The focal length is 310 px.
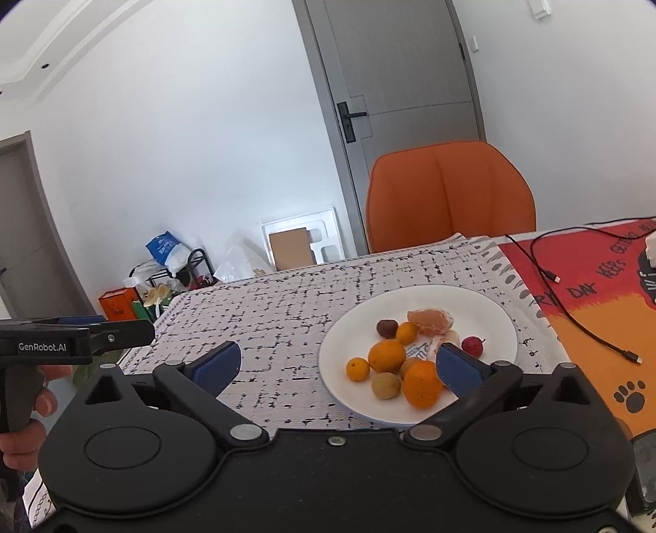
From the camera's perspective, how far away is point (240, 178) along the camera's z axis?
1.76 metres

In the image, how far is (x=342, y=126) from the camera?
1.57 meters

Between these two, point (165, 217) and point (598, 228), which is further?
point (165, 217)

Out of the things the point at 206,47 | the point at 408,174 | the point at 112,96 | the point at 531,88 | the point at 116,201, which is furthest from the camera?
the point at 116,201

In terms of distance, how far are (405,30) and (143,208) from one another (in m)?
2.07

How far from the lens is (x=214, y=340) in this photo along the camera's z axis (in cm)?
44.6

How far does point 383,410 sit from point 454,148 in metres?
0.77

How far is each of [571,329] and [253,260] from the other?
1.71 meters

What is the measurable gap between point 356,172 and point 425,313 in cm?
149.1

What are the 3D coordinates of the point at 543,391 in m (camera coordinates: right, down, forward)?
(0.056, 0.033, 0.065)

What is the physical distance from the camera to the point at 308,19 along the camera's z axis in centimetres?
128.0

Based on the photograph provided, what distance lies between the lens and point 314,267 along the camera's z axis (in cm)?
60.8

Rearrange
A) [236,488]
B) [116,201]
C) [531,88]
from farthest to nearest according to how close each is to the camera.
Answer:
[116,201] > [531,88] > [236,488]

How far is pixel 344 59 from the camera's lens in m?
1.39

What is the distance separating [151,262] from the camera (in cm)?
192.9

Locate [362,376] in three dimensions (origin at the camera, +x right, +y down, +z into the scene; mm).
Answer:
(26, 108, 300)

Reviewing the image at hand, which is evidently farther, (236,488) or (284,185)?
(284,185)

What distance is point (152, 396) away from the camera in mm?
73

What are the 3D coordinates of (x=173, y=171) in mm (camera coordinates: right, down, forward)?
(-1087, -655, 1748)

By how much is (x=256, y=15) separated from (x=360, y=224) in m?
1.47

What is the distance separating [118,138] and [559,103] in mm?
2535

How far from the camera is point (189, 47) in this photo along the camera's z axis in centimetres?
136.9

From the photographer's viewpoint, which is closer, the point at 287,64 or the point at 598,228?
the point at 598,228
